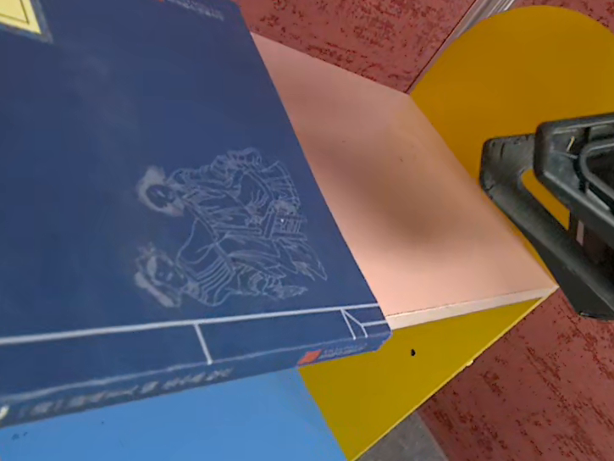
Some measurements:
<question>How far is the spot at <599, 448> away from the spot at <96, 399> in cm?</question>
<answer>About 85.9 centimeters.</answer>
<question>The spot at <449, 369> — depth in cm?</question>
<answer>About 47.6 centimeters.</answer>
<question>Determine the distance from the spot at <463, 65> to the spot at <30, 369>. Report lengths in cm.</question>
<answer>Looks like 42.9 centimeters.</answer>
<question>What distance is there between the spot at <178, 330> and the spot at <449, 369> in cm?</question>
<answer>I'd say 38.1 centimeters.</answer>
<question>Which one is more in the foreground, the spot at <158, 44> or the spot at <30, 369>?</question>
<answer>Should be the spot at <30, 369>.</answer>
